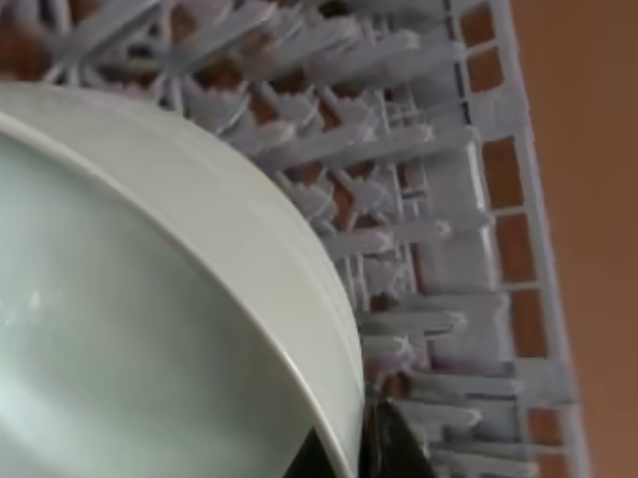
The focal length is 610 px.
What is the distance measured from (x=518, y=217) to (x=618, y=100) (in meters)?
0.19

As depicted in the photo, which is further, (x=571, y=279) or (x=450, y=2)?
(x=571, y=279)

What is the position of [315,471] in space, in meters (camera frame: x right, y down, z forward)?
(0.000, 0.026, 0.070)

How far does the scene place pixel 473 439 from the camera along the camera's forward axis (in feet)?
1.36

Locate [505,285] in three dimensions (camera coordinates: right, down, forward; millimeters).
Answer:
(130, 32, 418)

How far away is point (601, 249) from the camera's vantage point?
54.1cm

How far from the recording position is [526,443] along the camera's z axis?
407 mm

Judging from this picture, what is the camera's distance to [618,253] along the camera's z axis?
1.743ft

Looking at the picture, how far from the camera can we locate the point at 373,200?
40.3 cm

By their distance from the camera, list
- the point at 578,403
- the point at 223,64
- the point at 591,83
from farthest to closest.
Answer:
the point at 591,83
the point at 578,403
the point at 223,64

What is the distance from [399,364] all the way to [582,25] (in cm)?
35.1

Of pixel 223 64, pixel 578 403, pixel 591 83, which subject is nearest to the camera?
pixel 223 64

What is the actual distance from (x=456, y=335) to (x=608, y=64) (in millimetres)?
286

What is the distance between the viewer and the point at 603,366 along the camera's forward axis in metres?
0.55

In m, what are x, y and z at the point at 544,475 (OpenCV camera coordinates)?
(0.150, 0.156, 0.401)

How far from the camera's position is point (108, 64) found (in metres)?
0.28

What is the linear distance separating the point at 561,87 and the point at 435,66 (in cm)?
19.1

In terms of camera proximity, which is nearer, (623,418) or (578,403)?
(578,403)

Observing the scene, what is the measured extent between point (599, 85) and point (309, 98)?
30.3 cm

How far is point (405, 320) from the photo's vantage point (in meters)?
0.40

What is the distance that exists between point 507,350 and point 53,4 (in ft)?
1.11

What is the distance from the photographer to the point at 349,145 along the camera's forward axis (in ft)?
1.22

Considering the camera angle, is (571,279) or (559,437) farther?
(571,279)
